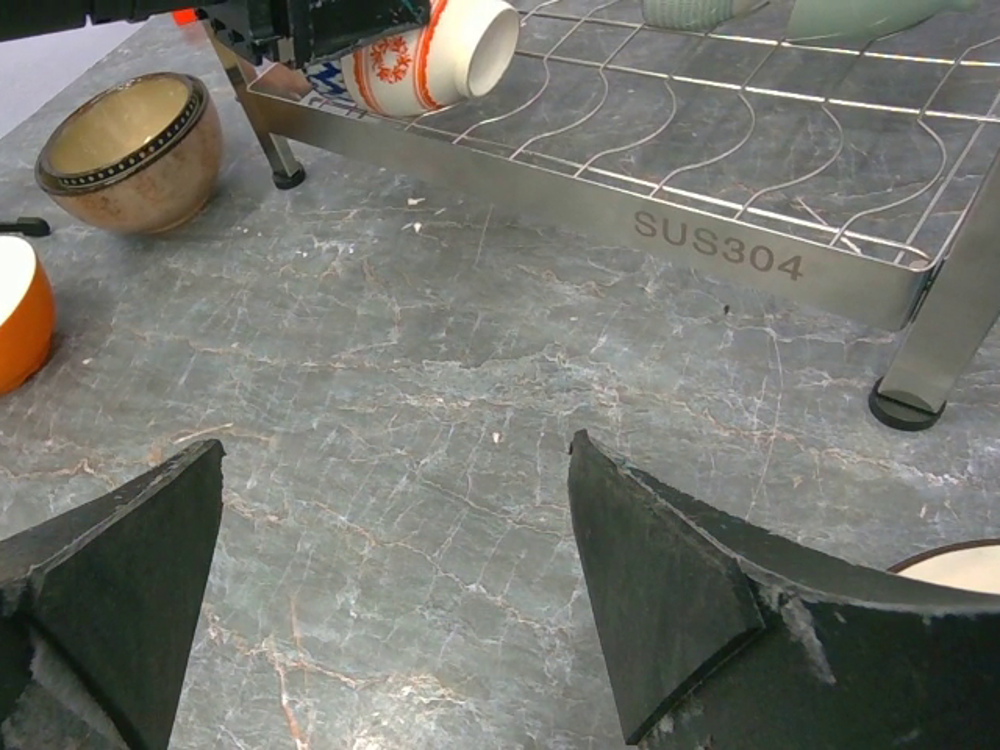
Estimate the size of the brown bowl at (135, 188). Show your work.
Physical span ≈ 12.5 cm
Edge pixels: (41, 152), (221, 152)
Apparent span = 221 - 41 = 180 px
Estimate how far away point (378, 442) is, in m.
0.32
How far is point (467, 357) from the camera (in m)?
0.34
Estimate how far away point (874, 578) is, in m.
0.07
